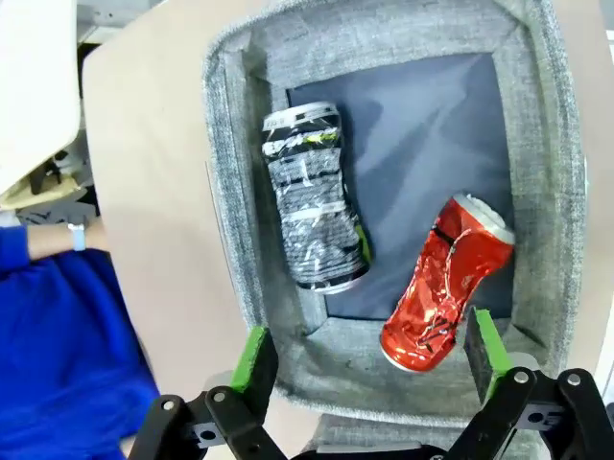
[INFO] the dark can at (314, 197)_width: 52 millimeters.
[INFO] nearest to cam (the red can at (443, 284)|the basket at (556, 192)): The basket.
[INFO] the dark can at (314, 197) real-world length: 134 millimeters.
